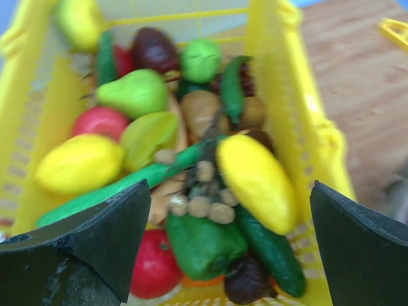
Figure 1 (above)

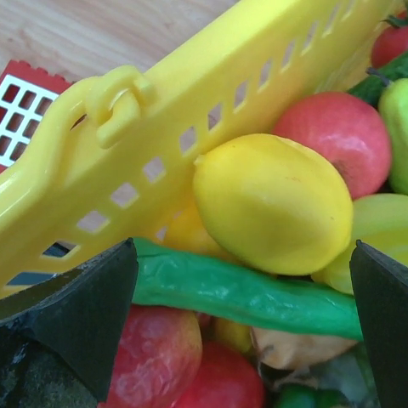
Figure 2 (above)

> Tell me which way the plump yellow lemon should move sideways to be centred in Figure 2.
left
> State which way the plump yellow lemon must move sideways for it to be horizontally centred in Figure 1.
right
